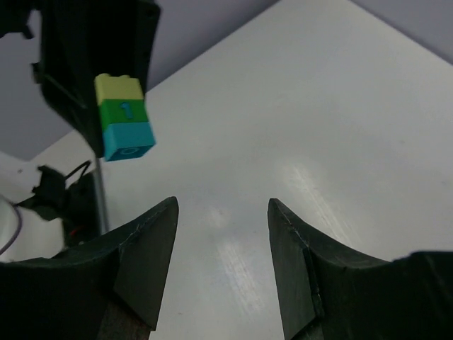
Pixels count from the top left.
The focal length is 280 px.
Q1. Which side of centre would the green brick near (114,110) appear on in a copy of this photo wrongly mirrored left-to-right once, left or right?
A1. right

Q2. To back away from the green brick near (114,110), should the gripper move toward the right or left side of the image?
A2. right

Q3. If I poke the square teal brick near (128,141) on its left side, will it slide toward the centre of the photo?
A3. yes

